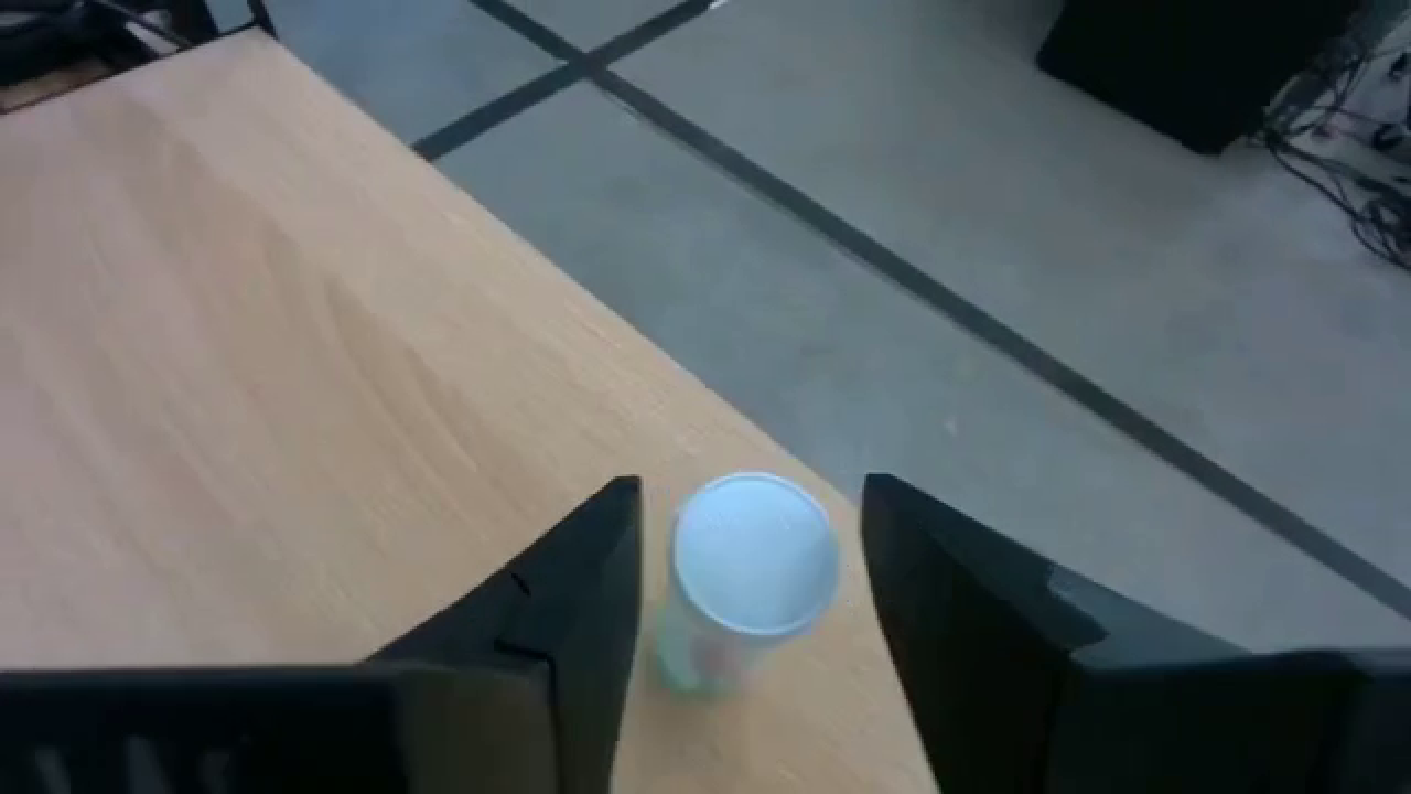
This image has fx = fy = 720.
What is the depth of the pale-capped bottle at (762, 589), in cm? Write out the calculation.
Real size ≈ 2.4 cm
Edge pixels: (668, 572), (829, 602)
Size in the image = √((829 − 668)² + (602 − 572)²) = 164 px
Depth = focal length × real size / size in the image = 720 × 2.4 / 164 = 10.5 cm
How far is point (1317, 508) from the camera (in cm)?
142.7
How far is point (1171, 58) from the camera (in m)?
1.961
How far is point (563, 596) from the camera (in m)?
0.068
